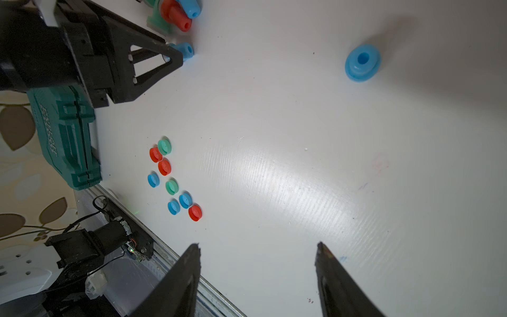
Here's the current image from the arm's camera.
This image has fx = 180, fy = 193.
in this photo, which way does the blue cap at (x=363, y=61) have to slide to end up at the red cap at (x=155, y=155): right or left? left
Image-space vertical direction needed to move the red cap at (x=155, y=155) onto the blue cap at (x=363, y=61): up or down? up
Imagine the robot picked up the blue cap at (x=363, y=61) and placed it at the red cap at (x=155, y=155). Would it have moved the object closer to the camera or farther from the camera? farther
